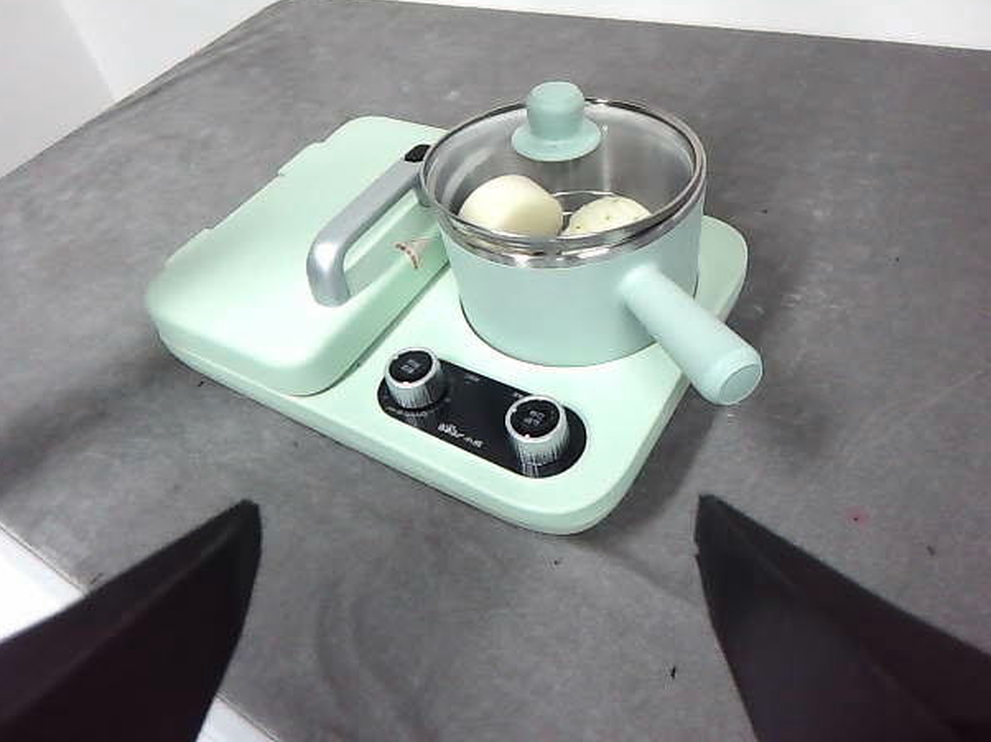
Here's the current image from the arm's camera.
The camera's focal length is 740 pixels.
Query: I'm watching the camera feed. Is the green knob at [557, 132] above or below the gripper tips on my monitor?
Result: above
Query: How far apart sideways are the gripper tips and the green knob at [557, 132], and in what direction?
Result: right 4.3 cm
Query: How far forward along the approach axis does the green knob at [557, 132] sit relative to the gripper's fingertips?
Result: 31.2 cm
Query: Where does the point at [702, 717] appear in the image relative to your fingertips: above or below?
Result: below
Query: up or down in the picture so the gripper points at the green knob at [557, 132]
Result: up
